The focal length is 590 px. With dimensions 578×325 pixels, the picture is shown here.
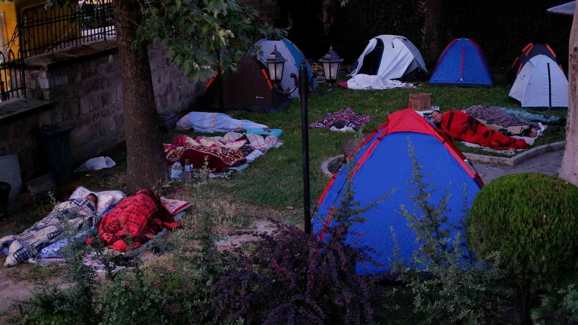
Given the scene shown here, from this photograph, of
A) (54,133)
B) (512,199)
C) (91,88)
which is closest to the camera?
(512,199)

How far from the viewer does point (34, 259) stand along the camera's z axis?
17.7 ft

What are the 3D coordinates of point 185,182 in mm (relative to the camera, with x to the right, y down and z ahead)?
(-1293, 248, 7355)

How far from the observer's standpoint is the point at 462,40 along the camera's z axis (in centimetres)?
1392

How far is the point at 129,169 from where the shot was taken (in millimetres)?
7019

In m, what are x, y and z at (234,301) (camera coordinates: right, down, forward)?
(-0.36, 0.92, 3.90)

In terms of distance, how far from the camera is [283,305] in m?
3.67

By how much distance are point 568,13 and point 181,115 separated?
282 inches

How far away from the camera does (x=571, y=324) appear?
360cm

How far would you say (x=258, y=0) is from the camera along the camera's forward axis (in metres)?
14.8

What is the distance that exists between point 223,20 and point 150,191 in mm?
2074

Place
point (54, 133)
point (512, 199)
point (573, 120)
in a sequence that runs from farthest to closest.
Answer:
point (54, 133)
point (573, 120)
point (512, 199)

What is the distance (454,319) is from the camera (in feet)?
12.6

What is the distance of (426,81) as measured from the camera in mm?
14557

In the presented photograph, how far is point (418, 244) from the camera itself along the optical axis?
4.86m

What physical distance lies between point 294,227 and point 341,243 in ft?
1.21

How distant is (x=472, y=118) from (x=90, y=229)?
20.7ft

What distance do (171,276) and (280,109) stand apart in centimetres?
698

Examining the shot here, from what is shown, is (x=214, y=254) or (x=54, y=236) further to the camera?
(x=54, y=236)

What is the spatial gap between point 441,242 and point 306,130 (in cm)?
131

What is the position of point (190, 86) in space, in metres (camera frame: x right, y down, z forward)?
(-1.97, -1.53, 11.81)

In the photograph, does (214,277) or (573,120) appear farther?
(573,120)

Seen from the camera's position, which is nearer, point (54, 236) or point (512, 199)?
point (512, 199)
